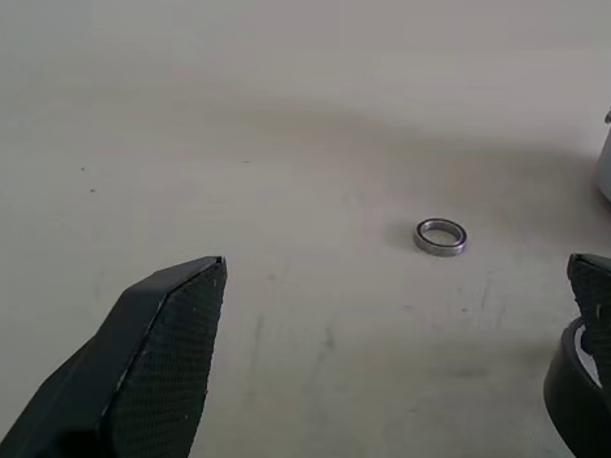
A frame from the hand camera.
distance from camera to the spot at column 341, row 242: 199 mm
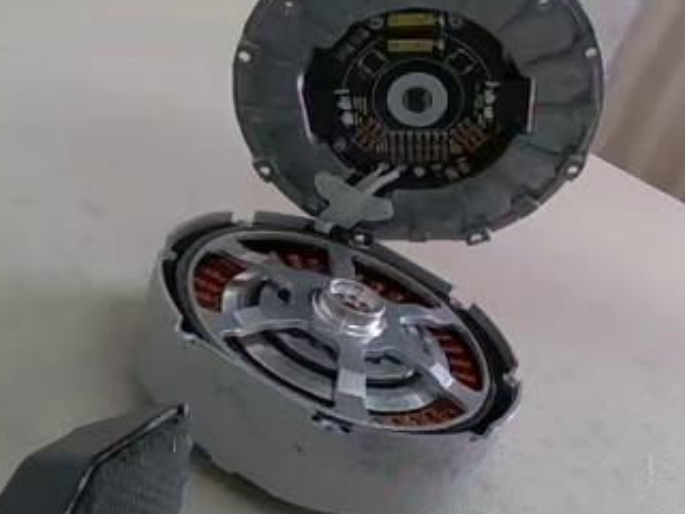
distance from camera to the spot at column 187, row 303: 196 mm
